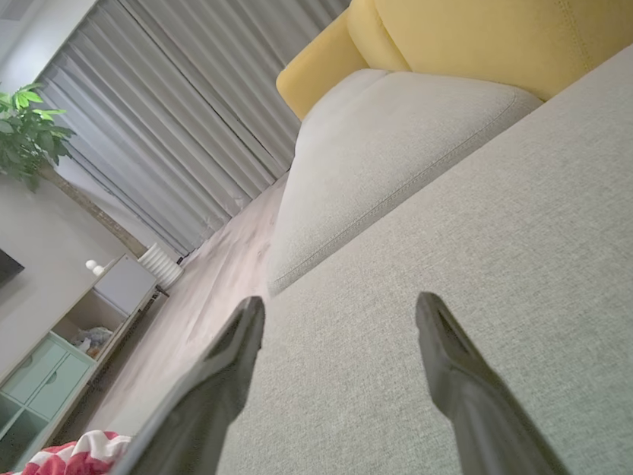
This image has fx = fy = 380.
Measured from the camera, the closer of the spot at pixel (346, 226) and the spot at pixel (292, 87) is the spot at pixel (346, 226).
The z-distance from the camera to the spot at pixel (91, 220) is 350.3 cm.
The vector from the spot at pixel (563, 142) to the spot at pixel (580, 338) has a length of 20.1 cm.
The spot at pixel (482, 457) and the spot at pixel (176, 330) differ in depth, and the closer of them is the spot at pixel (482, 457).
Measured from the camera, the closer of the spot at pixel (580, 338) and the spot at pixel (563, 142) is the spot at pixel (580, 338).
